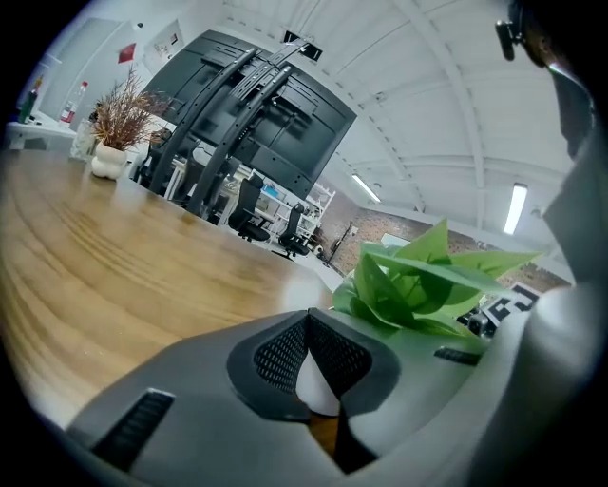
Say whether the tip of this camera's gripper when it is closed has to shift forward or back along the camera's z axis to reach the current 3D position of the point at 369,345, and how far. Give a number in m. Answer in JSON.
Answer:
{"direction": "back", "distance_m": 0.048}

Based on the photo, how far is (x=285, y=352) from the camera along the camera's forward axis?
0.251ft

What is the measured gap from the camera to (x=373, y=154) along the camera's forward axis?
265.7 centimetres

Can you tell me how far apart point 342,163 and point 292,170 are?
3531 millimetres

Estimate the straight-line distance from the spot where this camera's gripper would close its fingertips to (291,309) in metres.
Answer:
0.162

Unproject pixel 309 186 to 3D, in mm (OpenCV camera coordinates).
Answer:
(21, -308, 756)

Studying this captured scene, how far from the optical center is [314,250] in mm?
4634

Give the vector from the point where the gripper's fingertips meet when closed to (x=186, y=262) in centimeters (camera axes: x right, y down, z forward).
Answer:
(-19.8, -2.1, 8.0)

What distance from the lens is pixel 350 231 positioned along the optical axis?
4462 millimetres

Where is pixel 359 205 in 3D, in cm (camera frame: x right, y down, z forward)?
(178.5, -122.3, 448.9)

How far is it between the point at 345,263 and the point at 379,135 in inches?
133.57

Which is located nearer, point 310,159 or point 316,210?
point 310,159

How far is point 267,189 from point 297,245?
57.87 inches

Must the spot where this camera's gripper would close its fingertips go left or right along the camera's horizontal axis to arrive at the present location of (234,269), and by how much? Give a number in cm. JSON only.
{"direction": "left", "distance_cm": 14.7}

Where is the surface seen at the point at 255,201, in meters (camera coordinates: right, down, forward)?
(-0.722, -0.600, 1.950)

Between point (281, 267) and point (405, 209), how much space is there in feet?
14.296

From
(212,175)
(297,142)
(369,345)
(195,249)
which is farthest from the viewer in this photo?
(297,142)

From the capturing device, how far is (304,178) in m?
0.722

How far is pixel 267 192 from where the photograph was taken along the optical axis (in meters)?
2.970

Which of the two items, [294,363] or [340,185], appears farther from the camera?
[340,185]

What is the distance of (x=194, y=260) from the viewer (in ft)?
0.684

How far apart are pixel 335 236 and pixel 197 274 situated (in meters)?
4.479

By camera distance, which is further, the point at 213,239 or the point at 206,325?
the point at 213,239

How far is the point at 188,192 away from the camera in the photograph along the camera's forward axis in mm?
1277

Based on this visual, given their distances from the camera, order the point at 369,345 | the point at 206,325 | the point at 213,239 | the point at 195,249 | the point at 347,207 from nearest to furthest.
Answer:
the point at 369,345
the point at 206,325
the point at 195,249
the point at 213,239
the point at 347,207

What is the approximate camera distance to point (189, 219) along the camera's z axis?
0.331 metres

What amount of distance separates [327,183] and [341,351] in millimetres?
4332
